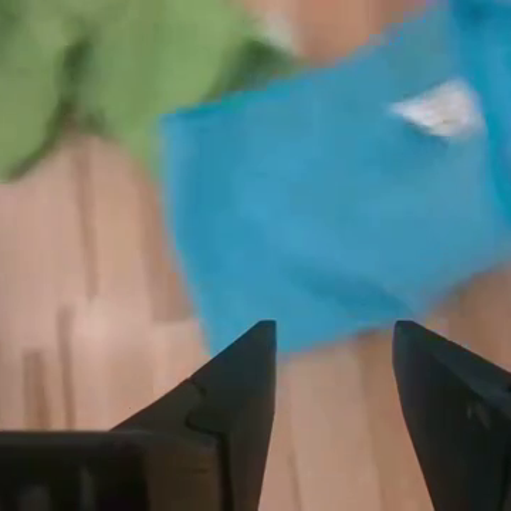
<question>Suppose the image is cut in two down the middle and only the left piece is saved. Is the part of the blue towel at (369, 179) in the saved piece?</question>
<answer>no</answer>
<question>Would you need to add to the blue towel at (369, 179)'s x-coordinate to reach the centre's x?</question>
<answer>no</answer>
